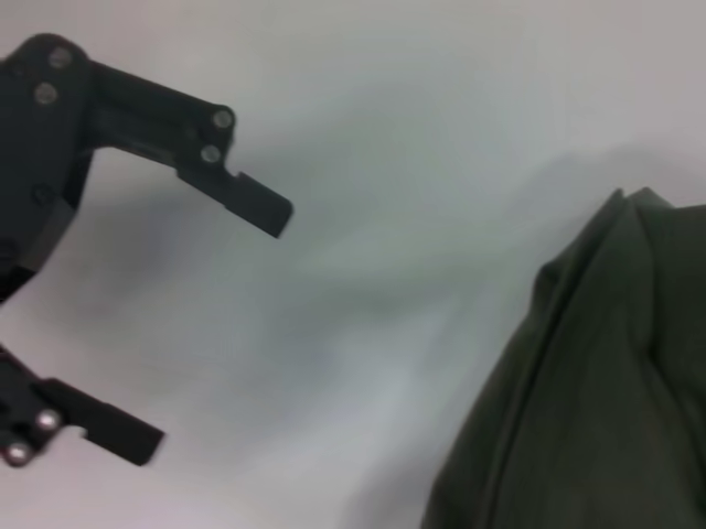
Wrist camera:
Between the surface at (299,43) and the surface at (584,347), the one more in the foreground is the surface at (584,347).
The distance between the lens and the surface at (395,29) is 11.9 in.
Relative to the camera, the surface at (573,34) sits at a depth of 12.0 in.
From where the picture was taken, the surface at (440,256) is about 11.1 in away.
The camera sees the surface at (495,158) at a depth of 11.5 in.
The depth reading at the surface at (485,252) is 11.1 in.
